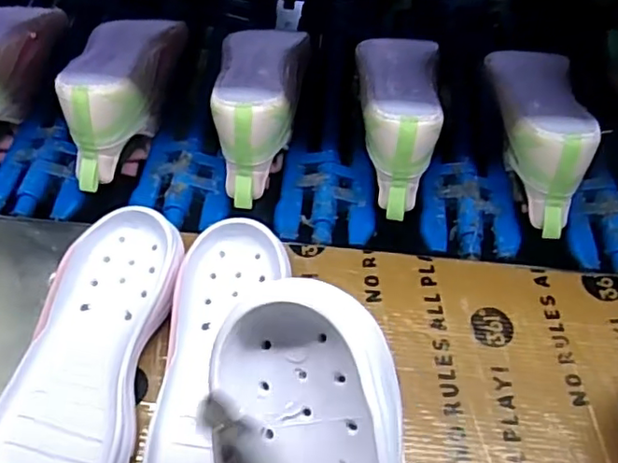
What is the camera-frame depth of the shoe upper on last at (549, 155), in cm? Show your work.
Edges: (516, 51), (559, 238)
Actual size across the view: about 18.4 cm
Size in pixels = sqrt((559 - 516)^2 + (238 - 51)^2) = 192 px
Focal length: about 610 px
Distance = focal length * actual size / size in pixels = 610 * 18.4 / 192 = 58.5 cm
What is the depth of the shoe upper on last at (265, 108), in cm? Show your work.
Edges: (275, 29), (235, 207)
Actual size across the view: about 17.9 cm
Size in pixels = sqrt((275 - 235)^2 + (207 - 29)^2) = 182 px
Distance = focal length * actual size / size in pixels = 610 * 17.9 / 182 = 60.0 cm
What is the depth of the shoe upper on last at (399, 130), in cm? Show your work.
Edges: (388, 39), (401, 221)
Actual size across the view: about 17.7 cm
Size in pixels = sqrt((401 - 388)^2 + (221 - 39)^2) = 182 px
Distance = focal length * actual size / size in pixels = 610 * 17.7 / 182 = 59.3 cm
